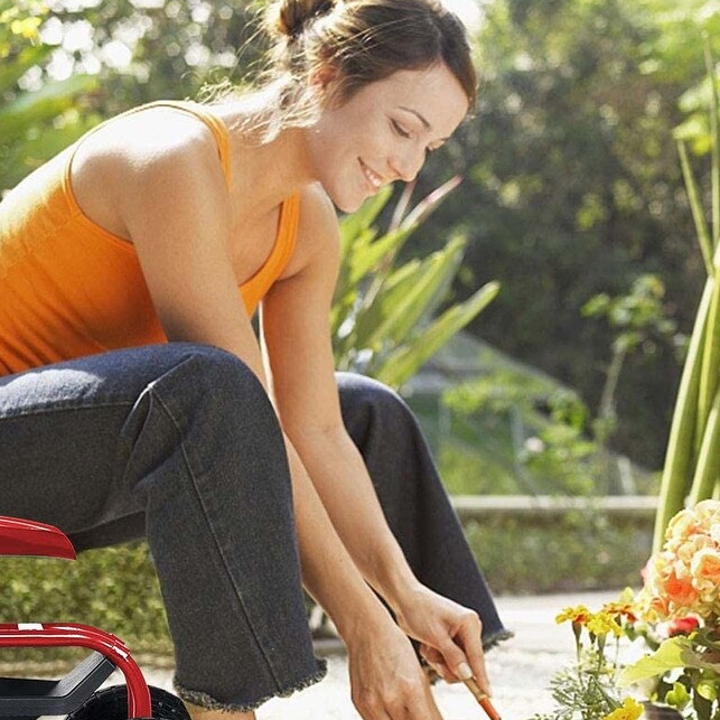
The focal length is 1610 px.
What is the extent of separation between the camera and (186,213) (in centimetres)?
184

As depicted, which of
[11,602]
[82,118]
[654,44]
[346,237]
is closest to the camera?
[11,602]

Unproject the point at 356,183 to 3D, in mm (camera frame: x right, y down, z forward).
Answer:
(-4, -220, 2009)

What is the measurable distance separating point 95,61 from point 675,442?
9.61 meters

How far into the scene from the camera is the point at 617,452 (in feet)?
46.4

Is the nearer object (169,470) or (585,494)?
(169,470)

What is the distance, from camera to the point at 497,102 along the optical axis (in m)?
14.8

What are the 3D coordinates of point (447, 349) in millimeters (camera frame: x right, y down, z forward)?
(623, -71, 11490)

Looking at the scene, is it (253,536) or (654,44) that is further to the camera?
(654,44)

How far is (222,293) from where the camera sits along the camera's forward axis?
185cm

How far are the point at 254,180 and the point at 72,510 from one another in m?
0.49

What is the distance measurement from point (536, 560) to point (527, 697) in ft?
11.2

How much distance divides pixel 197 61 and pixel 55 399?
11.4m

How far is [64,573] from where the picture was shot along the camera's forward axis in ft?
12.4

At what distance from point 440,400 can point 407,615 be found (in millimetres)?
8624

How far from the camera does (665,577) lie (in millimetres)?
1969

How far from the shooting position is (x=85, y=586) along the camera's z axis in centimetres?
382

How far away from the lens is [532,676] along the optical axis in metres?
3.59

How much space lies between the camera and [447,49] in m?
2.02

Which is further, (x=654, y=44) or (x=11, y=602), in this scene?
(x=654, y=44)

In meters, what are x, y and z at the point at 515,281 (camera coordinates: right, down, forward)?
(1.41, -0.71, 14.57)

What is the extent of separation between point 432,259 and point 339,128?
107 inches

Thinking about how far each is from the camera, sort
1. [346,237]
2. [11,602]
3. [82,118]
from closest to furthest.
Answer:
1. [11,602]
2. [346,237]
3. [82,118]
